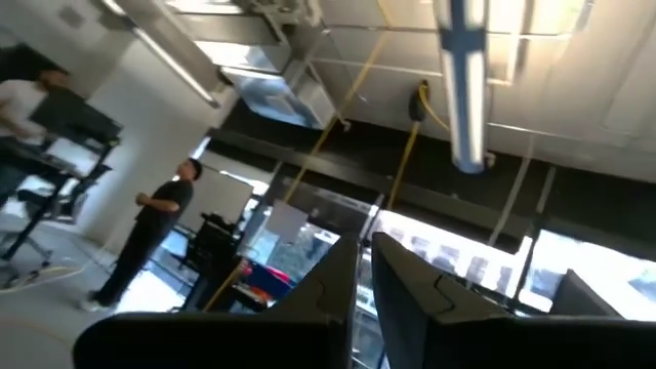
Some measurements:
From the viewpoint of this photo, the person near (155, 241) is 3.11 meters away.
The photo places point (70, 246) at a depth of 3.92 meters.
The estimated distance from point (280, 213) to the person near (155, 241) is 1.44 meters.
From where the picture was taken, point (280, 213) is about 4.09 meters away.
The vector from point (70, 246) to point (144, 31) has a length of 2.67 meters.
